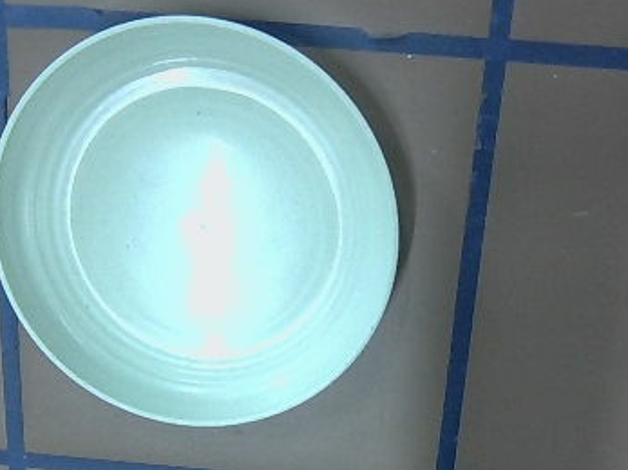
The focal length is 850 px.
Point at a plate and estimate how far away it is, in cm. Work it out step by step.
Pixel: (194, 214)
Opposite edges: (193, 17), (193, 423)
Span in the image = 423 - 17 = 406 px
Actual span: about 19.5 cm
Depth = focal length * actual span / span in the image = 850 * 19.5 / 406 = 40.8 cm
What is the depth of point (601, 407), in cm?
44.5
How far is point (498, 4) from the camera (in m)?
0.39
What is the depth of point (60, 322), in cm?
42.4
